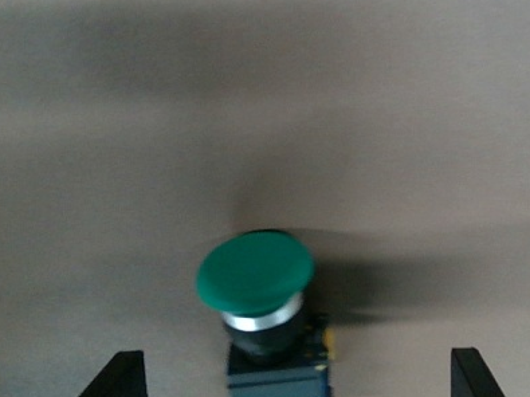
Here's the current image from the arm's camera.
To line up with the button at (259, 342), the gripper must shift left.
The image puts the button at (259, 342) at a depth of 0.17 meters.
